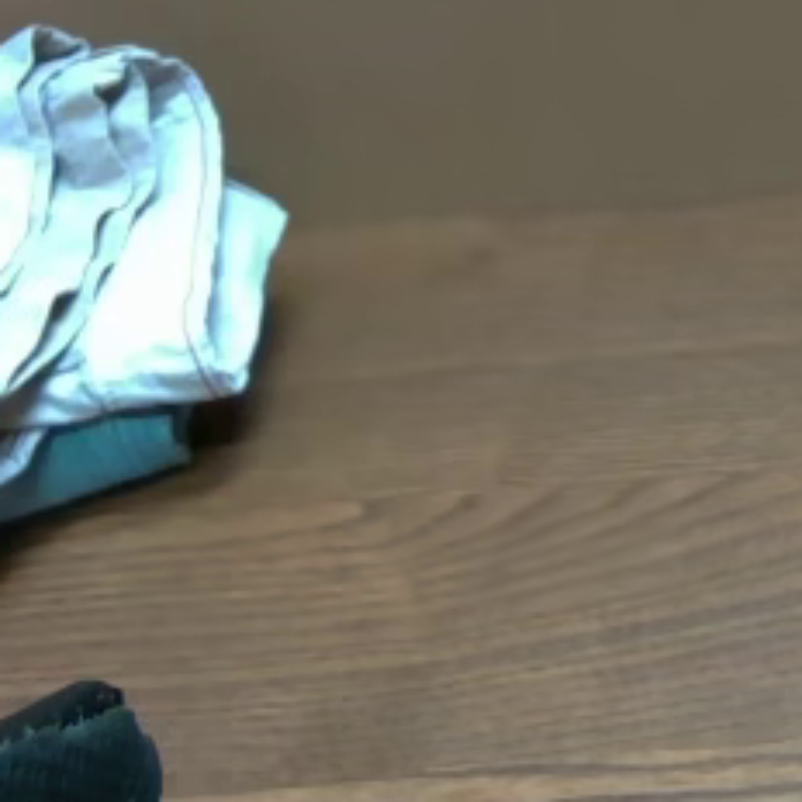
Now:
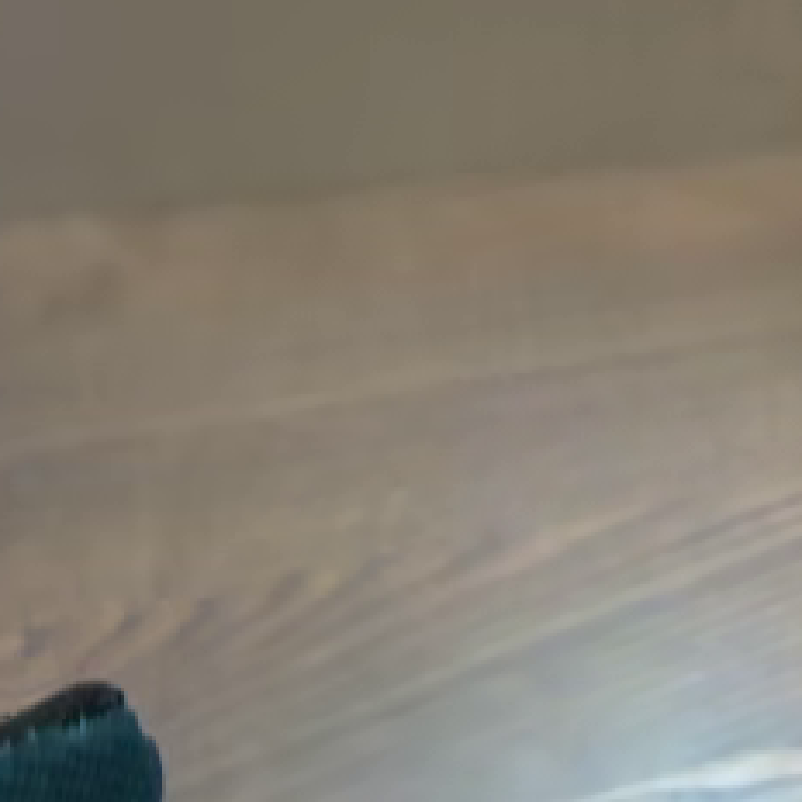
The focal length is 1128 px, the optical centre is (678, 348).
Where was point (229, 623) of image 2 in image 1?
[572, 515]
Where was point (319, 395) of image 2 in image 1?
[681, 343]
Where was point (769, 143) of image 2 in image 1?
out of view
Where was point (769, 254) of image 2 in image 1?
out of view
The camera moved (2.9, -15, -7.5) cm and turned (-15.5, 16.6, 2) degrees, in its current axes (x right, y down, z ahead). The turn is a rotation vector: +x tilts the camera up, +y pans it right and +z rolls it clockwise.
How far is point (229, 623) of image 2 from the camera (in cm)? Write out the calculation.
Same point in image 1: (572, 515)
Lens distortion: small
With the camera's turn undone = (572, 515) rotated by (15.5, -16.6, -2) degrees = (223, 217)
Disparity in y = 217 - 623 = -406 px
Pixels from centre = 217 - 348 = -131 px
Depth = (focal length * move down - pixels from centre * move ahead) / disparity = (1128 * (-15) - (-131) * (-7.5)) / (-406) = (-16920 - 982.5) / (-406) = -17902.5 / (-406) = 44.1 cm
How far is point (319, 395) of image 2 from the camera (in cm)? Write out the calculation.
Same point in image 1: (681, 343)
Lens distortion: small
With the camera's turn undone = (681, 343) rotated by (15.5, -16.6, -2) degrees = (330, 26)
Disparity in y = 26 - 395 = -369 px
Pixels from centre = 26 - 348 = -322 px
Depth = (focal length * move down - pixels from centre * move ahead) / disparity = (1128 * (-15) - (-322) * (-7.5)) / (-369) = (-16920 - 2415) / (-369) = -19335 / (-369) = 52.4 cm
